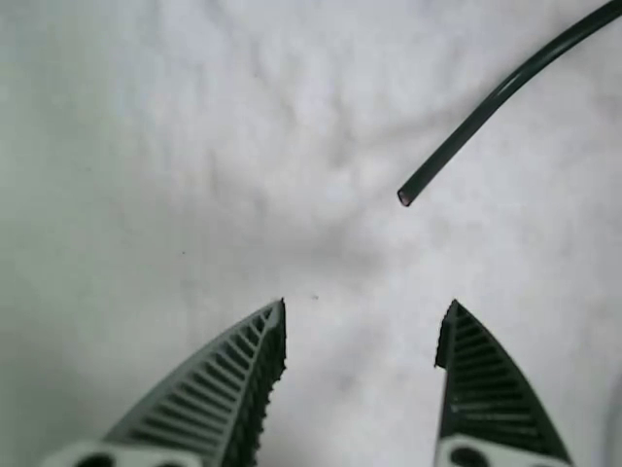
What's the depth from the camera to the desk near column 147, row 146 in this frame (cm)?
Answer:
13.1 centimeters.
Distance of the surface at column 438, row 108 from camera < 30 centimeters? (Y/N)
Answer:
Y.
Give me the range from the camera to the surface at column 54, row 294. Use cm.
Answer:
14.4 centimeters.
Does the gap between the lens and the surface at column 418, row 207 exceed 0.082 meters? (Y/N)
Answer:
Y.
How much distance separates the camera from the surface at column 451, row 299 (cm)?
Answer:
13.3 centimeters.
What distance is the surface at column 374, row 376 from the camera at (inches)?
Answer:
5.5 inches.
